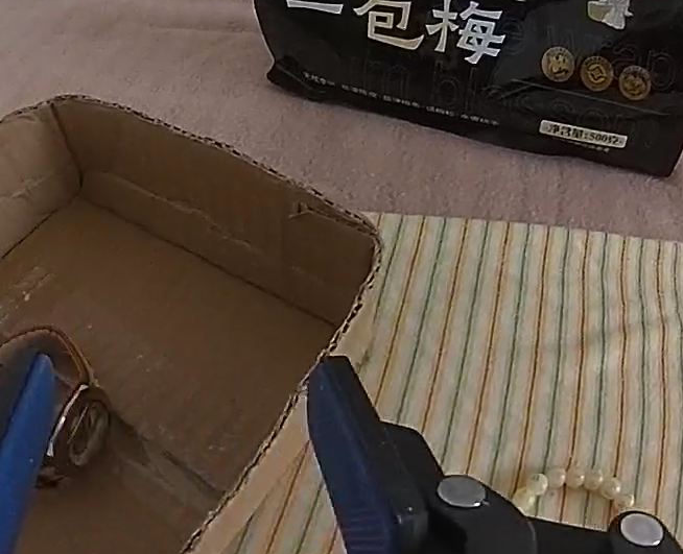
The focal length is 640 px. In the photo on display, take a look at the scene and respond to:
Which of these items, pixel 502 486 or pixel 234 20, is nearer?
pixel 502 486

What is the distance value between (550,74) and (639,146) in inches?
2.38

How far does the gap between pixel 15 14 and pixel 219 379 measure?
355 millimetres

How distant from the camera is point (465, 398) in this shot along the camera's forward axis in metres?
0.234

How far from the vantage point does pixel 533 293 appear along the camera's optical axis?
26.2cm

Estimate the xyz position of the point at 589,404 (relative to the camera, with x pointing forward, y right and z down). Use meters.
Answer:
(0.231, 0.097, 0.049)

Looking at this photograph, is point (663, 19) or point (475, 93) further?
point (475, 93)

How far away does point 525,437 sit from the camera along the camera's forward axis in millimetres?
224

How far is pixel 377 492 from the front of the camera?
7.9 cm

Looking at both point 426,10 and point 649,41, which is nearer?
point 649,41

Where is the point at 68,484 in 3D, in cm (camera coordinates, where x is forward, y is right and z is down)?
(20.2, -9.0, 7.5)

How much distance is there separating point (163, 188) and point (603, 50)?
21.2 centimetres

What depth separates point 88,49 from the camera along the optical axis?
0.379 metres

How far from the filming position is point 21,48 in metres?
0.379

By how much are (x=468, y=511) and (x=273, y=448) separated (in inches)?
3.60

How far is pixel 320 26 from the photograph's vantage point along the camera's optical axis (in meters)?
0.310

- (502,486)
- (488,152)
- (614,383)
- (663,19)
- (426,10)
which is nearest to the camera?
(502,486)

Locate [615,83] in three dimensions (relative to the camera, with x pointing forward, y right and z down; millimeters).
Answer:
(279, 136, -85)

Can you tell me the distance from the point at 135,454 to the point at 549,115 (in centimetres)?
24.0

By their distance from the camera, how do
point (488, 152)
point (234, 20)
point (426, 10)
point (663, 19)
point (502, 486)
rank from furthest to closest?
point (234, 20), point (488, 152), point (426, 10), point (663, 19), point (502, 486)

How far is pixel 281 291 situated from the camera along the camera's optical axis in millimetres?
251

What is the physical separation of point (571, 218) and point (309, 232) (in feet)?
0.466

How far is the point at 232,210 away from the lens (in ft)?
0.781
